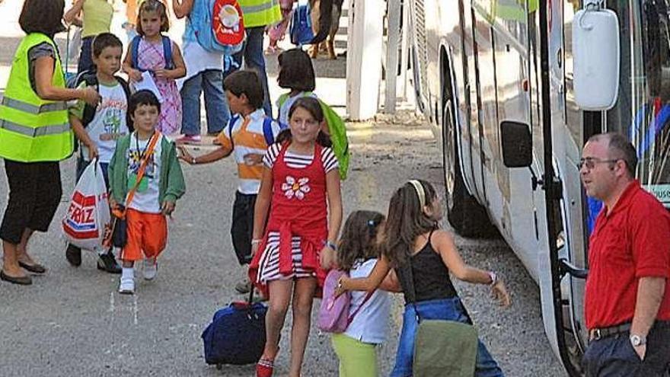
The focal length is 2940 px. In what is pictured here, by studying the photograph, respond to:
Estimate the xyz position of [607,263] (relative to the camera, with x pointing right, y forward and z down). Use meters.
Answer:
(0.91, 9.76, 0.25)

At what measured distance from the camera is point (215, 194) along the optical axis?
2255 cm

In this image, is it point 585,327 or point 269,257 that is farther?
point 269,257

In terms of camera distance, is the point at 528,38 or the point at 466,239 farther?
the point at 466,239

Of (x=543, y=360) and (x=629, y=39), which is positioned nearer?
(x=629, y=39)

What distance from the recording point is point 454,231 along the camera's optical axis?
2042cm

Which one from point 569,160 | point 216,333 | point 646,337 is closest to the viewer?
point 646,337

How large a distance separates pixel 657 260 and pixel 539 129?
3167 mm

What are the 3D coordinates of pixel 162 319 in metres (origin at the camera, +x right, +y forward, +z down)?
(-0.94, 15.99, 0.71)

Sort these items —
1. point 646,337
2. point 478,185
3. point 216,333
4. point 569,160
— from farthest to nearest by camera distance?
point 478,185, point 216,333, point 569,160, point 646,337

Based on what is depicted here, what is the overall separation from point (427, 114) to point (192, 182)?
1981mm

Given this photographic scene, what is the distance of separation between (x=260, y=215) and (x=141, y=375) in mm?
971

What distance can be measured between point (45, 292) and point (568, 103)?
6212mm

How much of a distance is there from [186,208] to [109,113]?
14.0 ft

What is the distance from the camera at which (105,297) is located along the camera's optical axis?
663 inches

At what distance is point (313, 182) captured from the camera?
44.6ft

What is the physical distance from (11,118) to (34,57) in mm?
488

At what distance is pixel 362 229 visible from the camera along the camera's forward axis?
12359 millimetres

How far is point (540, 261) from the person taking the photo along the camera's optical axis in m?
12.2

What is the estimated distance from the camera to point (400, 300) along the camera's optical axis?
1725 centimetres

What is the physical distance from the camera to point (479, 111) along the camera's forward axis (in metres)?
16.8

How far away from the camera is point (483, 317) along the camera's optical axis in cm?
1644

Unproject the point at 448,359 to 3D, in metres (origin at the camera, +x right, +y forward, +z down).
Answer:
(0.43, 11.13, 0.65)
